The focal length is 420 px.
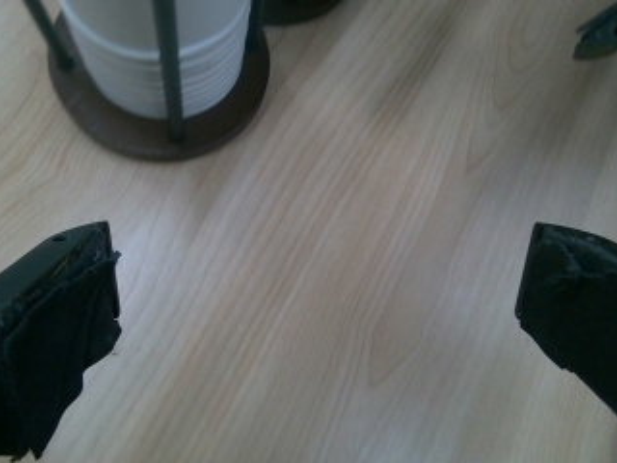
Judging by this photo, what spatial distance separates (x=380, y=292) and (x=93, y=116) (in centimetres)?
16.0

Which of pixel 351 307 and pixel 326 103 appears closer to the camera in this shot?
pixel 351 307

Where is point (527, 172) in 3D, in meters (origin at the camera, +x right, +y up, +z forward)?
(0.123, 0.033, 0.246)

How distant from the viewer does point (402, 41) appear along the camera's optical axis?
0.823 ft

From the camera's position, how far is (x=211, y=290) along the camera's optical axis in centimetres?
18.9

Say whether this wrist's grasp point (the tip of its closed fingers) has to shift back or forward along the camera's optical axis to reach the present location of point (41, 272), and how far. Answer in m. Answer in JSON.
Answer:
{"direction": "back", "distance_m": 0.046}

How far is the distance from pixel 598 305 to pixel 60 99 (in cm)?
21.3

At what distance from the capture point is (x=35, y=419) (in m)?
0.062

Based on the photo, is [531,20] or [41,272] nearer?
[41,272]

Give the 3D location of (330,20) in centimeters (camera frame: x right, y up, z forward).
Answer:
(1.2, 12.2, 24.4)

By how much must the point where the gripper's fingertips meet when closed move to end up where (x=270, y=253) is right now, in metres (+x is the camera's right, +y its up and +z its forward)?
(-0.019, -0.009, 0.088)

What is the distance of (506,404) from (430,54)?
0.194 metres

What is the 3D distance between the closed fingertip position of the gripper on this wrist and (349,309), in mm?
98

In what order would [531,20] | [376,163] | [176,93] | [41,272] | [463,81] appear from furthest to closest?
[531,20] > [463,81] > [376,163] > [176,93] > [41,272]

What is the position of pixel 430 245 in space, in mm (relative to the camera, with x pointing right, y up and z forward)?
(62, -7, 220)

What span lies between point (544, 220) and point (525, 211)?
0.040ft

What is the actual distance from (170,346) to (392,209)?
127 mm

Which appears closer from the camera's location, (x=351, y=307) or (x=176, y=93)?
(x=176, y=93)

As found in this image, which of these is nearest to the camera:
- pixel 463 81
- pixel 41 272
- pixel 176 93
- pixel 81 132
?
pixel 41 272

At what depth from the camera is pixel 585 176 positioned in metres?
0.254

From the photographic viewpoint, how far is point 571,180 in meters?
0.251

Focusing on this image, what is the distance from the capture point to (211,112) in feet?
0.654

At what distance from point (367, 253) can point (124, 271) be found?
4.56 inches

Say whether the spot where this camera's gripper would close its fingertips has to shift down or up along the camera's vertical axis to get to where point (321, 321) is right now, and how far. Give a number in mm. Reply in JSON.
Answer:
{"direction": "down", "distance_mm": 40}

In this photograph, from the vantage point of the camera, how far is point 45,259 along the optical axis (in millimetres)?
70

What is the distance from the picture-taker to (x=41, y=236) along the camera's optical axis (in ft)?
0.584

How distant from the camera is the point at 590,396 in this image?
0.219 m
